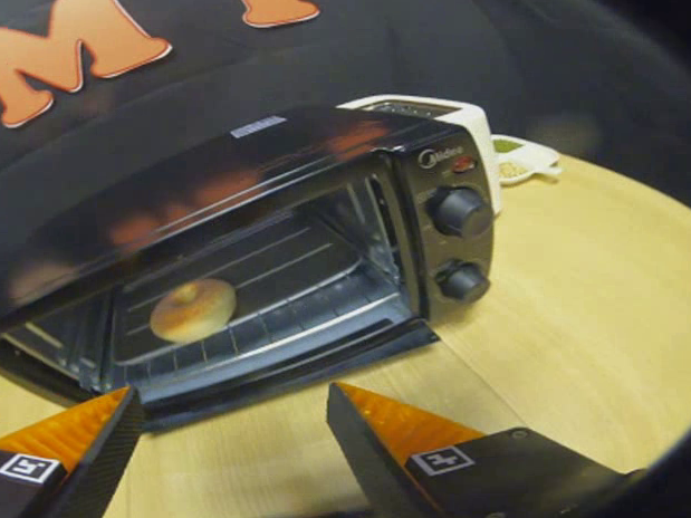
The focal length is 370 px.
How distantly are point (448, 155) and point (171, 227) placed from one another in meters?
0.167

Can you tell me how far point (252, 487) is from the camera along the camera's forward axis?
21.6 cm

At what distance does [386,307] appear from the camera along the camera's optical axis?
11.49 inches

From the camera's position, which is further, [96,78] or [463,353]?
[96,78]

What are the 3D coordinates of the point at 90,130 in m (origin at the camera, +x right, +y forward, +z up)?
(-0.431, 0.496, 0.277)

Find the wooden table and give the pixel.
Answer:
(602, 319)

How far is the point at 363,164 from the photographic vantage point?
0.198m

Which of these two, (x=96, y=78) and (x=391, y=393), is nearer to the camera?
(x=391, y=393)

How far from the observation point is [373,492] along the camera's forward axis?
0.311 feet

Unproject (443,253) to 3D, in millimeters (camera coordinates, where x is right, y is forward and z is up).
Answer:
(67, 242, 4)

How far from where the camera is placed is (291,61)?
59.9 cm

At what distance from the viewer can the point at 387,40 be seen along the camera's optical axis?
0.652m

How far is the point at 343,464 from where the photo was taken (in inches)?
8.88

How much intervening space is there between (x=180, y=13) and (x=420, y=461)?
0.718 meters

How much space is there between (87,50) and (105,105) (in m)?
0.129

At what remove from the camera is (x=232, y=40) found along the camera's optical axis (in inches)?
20.66

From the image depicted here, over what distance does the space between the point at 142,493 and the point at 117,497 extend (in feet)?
0.095

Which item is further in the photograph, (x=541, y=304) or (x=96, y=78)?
(x=96, y=78)
